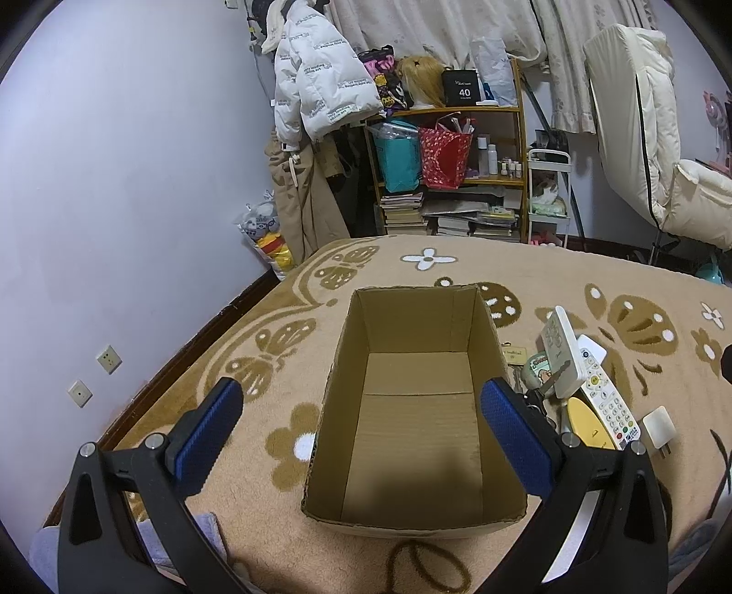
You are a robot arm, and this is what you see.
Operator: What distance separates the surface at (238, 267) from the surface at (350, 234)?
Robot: 57.3 cm
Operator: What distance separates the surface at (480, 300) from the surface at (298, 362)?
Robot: 26.6 cm
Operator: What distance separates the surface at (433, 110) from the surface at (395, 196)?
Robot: 42.7 cm
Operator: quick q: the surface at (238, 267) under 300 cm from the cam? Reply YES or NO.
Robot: YES
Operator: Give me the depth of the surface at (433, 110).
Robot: 92.8 cm
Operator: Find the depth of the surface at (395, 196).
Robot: 119.9 cm
